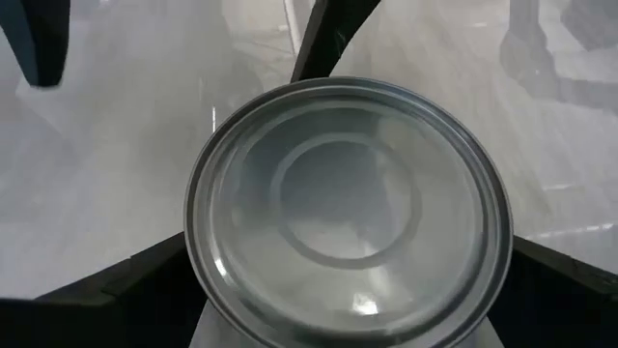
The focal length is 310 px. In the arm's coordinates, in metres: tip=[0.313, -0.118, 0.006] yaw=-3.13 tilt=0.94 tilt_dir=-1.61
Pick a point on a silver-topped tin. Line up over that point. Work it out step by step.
Silver-topped tin: at (349, 222)
Spot straight below the gripper: (340, 232)
Offset right in the picture ≈ -0.003 m
Offset up in the picture ≈ -0.011 m (measured in the arm's xy plane; from this camera angle, the point appears above the landing spot)
Picture right, in the arm's axes = (cos(yaw), sin(yaw)) = (cos(-3.13), sin(-3.13)) = (-1.000, -0.012)
Picture up, in the arm's axes = (-sin(yaw), cos(yaw)) = (0.012, -1.000)
Move = offset right × picture right + offset up × picture up = -0.003 × (-1.000, -0.012) + (-0.011) × (0.012, -1.000) = (0.003, 0.011) m
Goal = tip + move = (0.313, -0.118) + (0.003, 0.011) = (0.316, -0.107) m
Distance to move = √(0.003² + 0.011²) = 0.011 m
Lined up to begin with (within 0.02 m)? 0.011 < 0.02, so yes
